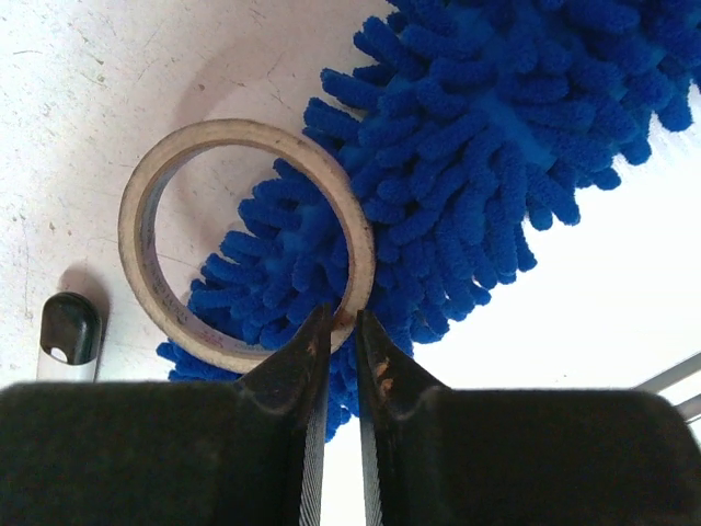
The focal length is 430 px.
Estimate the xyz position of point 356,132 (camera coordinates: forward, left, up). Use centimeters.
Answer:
(13.9, -0.2, 4.3)

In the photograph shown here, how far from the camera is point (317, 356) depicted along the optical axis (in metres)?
0.100

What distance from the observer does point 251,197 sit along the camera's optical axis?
181mm

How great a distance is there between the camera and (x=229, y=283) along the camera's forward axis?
17.1cm

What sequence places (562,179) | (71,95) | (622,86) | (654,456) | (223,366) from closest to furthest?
(654,456) → (622,86) → (562,179) → (223,366) → (71,95)

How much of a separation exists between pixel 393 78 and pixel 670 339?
0.144m

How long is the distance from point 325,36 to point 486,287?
107mm

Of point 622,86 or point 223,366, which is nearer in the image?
point 622,86

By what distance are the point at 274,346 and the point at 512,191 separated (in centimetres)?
9.7

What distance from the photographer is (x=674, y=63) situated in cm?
11.1

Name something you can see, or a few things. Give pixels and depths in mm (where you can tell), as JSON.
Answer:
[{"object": "duster", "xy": [493, 144], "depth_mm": 128}, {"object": "ring", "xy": [236, 130]}]

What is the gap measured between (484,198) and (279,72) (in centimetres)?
9.1

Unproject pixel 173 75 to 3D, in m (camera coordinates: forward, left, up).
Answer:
(0.171, 0.070, 0.076)

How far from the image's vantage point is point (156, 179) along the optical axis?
140mm

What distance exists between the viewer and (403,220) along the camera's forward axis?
13.6 cm

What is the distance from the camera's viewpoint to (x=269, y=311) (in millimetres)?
156

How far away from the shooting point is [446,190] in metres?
0.131

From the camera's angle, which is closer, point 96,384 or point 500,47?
point 96,384
